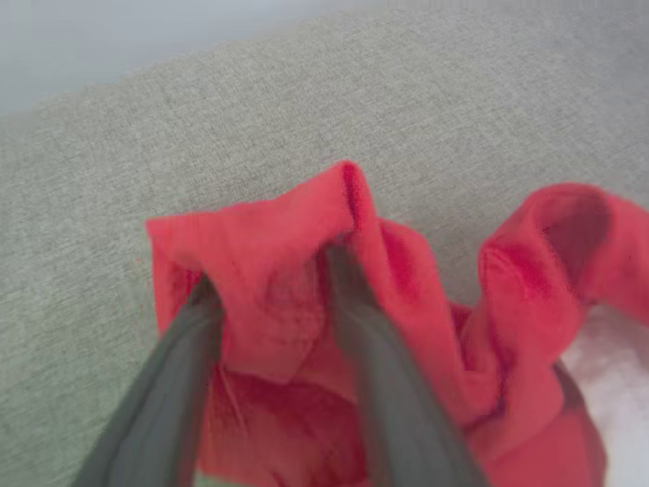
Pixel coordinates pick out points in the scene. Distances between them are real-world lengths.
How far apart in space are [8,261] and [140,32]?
23.6cm

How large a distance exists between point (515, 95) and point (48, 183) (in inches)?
9.31

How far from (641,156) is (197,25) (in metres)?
0.330

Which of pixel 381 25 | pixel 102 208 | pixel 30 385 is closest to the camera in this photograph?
pixel 30 385

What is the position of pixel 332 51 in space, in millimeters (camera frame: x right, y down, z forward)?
(4, -107, 186)

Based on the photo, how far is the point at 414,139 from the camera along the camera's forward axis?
0.547ft

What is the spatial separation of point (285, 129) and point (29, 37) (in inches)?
9.38

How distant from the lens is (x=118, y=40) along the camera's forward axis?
259mm

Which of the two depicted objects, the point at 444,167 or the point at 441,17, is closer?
the point at 444,167

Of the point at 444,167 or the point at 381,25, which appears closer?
the point at 444,167

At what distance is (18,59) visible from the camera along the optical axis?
0.232 metres

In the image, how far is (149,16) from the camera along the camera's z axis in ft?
0.835

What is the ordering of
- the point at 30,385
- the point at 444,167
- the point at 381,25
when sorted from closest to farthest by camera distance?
the point at 30,385 → the point at 444,167 → the point at 381,25

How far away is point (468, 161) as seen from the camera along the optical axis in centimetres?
16.7

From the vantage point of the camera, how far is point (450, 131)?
172 mm

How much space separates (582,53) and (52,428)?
33.1 centimetres

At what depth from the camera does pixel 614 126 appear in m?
0.193

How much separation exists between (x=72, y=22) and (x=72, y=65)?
0.037 m

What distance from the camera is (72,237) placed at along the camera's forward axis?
0.412ft

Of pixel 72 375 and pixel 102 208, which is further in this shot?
pixel 102 208

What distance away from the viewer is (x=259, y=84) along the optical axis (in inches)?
6.68

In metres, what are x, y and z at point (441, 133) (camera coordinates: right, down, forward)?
(0.057, -0.054, 0.171)

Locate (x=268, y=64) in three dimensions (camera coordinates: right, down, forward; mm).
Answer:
(-30, -96, 177)
